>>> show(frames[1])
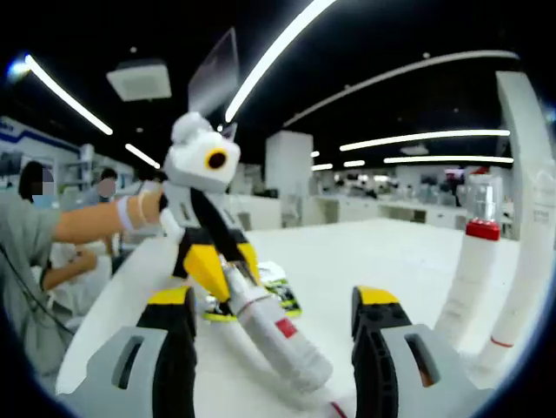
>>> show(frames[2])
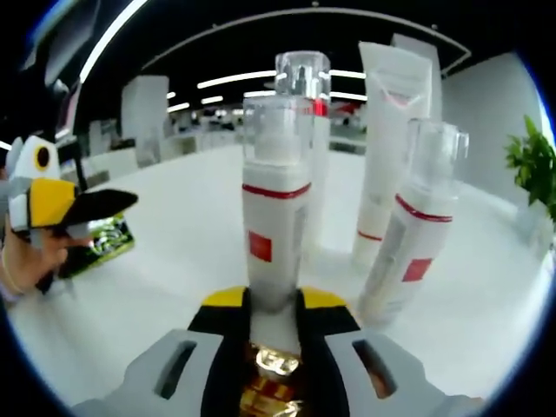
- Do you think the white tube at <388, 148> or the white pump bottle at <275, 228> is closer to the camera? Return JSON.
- {"estimate": "white pump bottle"}
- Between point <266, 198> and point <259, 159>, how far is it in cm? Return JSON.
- {"estimate_cm": 1.7}
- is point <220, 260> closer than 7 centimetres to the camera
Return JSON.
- {"estimate": false}
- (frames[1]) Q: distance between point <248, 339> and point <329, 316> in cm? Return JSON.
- {"estimate_cm": 9.8}
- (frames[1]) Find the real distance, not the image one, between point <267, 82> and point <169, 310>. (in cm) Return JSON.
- {"estimate_cm": 371.3}
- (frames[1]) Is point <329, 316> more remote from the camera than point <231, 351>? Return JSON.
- {"estimate": true}
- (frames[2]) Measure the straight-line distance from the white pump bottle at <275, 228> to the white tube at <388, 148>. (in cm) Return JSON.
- {"estimate_cm": 9.4}
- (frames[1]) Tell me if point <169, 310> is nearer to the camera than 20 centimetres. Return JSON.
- {"estimate": true}
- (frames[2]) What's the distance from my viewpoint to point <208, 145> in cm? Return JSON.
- {"estimate_cm": 265.6}
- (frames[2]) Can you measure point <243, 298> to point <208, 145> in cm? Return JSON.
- {"estimate_cm": 295.7}
